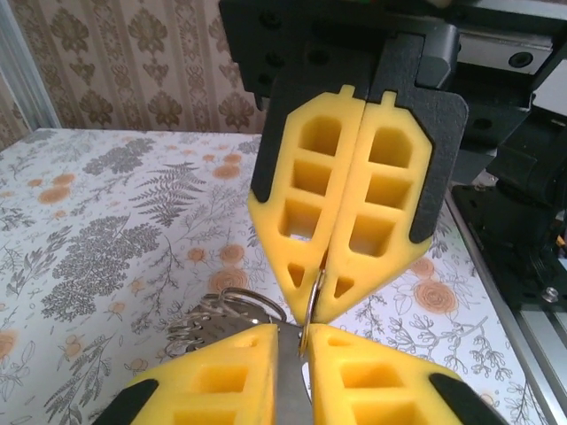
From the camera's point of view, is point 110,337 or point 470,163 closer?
point 470,163

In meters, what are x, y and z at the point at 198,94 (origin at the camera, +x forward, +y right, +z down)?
(0.644, -0.164, -0.223)

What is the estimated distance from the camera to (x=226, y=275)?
1.164 feet

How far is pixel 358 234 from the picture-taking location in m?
0.10

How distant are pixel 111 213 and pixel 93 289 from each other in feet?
0.42

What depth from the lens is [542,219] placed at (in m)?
0.34

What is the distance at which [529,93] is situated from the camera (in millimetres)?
114

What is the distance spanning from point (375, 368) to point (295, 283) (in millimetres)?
32

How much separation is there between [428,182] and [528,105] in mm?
57

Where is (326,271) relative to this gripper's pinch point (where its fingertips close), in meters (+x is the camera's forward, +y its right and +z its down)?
(-0.001, 0.009, -0.019)

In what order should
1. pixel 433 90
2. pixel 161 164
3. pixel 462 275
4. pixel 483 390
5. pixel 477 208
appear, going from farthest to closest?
pixel 161 164
pixel 477 208
pixel 462 275
pixel 483 390
pixel 433 90

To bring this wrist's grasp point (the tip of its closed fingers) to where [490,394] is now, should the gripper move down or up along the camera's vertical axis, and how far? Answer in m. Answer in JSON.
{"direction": "down", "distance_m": 0.103}

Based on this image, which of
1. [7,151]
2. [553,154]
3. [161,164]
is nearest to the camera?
[553,154]

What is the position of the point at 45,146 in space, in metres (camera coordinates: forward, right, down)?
(0.594, -0.419, -0.116)

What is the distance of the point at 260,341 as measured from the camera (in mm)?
79

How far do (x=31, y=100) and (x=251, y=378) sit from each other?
2.644ft

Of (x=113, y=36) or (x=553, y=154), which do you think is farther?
(x=113, y=36)

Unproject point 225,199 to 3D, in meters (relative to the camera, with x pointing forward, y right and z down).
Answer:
(0.461, -0.081, -0.018)

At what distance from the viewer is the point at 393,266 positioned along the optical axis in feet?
0.30

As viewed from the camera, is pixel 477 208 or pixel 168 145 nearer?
pixel 477 208

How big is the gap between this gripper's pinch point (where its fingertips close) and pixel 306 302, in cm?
1.1

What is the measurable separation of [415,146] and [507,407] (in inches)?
10.24

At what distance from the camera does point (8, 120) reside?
636mm

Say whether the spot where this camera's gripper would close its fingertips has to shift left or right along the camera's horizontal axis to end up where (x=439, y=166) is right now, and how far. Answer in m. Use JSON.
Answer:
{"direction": "right", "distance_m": 0.038}

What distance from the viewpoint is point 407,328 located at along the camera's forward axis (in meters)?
0.30

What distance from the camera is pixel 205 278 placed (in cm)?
35.2

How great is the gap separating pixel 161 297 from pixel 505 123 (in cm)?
31.2
